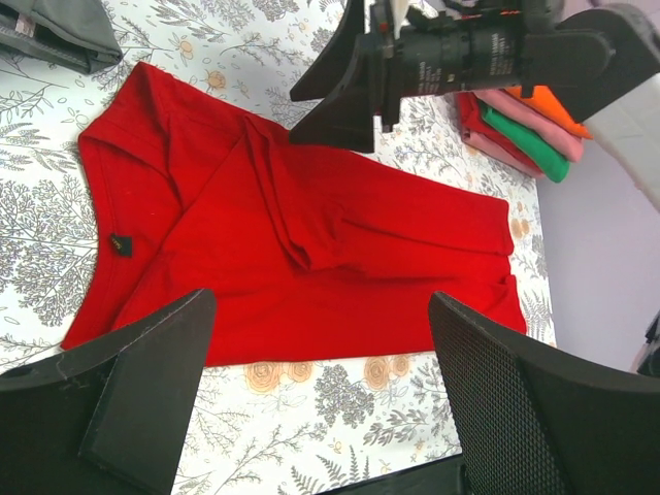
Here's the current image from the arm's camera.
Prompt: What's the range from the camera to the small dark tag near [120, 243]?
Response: 11.7 inches or so.

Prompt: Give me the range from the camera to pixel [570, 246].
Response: 31.1 inches from the camera.

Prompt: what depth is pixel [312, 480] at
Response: Estimated at 14.8 inches.

